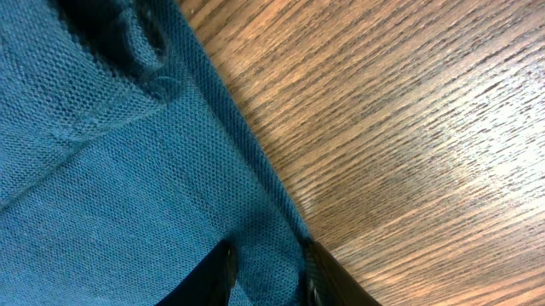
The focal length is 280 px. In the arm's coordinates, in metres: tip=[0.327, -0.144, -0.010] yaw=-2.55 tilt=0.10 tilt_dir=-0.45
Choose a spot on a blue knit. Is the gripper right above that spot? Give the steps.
Blue knit: pixel (139, 179)
Going straight down, the gripper lands at: (269, 253)
Offset right in the image ≈ -0.044 m
Offset up in the image ≈ 0.025 m
Image right, in the arm's axes = (cos(yaw), sin(yaw)) = (cos(-2.55), sin(-2.55)) = (-0.830, -0.558)
Image up, in the arm's axes = (-sin(yaw), cos(yaw)) = (0.558, -0.830)
Move = offset right × image right + offset up × image up = -0.044 × (-0.830, -0.558) + 0.025 × (0.558, -0.830) = (0.050, 0.004) m
Goal = tip + move = (0.327, -0.144) + (0.050, 0.004) = (0.377, -0.140) m
Distance to move = √(0.050² + 0.004²) = 0.050 m
Lined up (within 0.02 m)? 0.050 ≥ 0.02, so no
